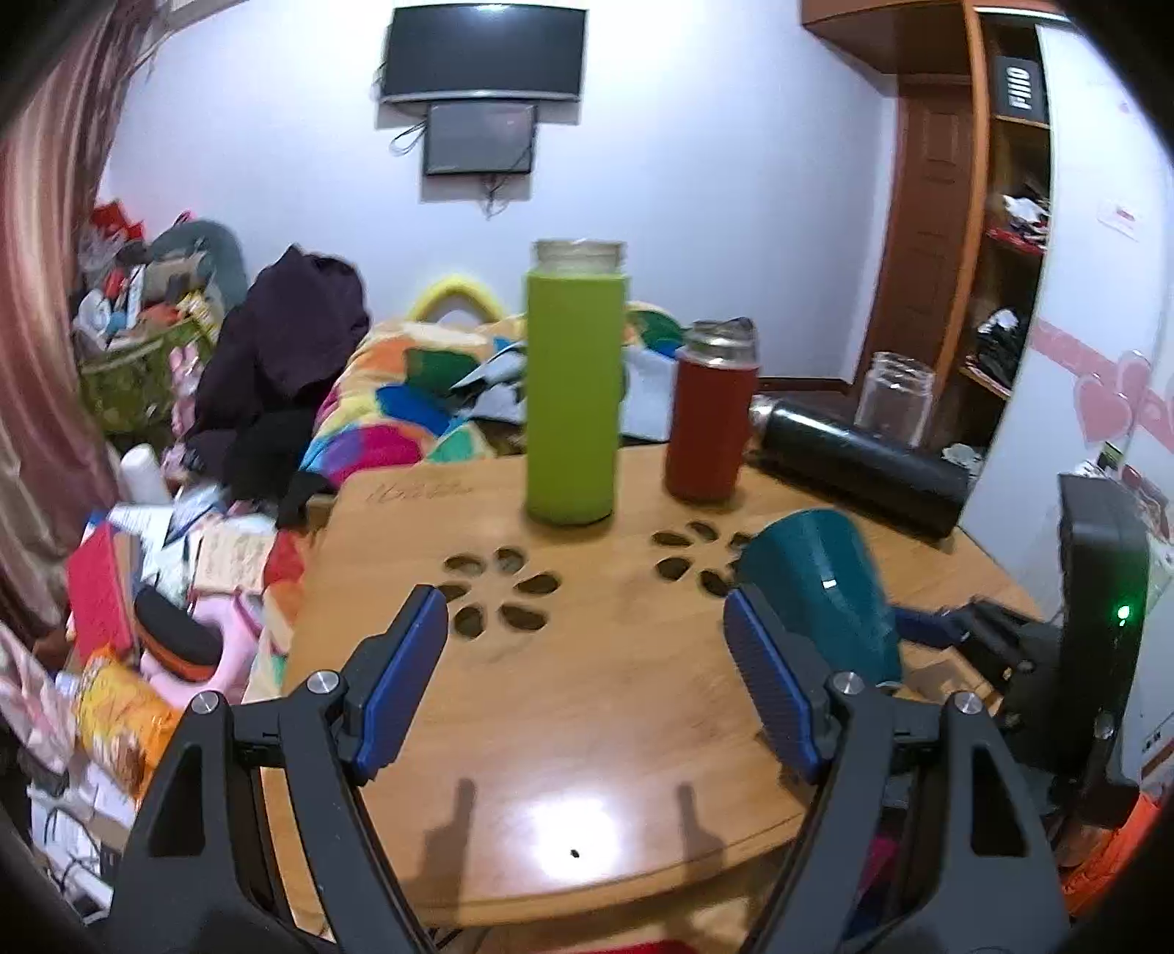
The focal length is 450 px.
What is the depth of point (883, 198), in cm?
172.9
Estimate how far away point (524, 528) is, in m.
0.296
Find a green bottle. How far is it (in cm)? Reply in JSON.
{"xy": [577, 286], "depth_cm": 22.5}
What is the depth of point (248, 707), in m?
0.061
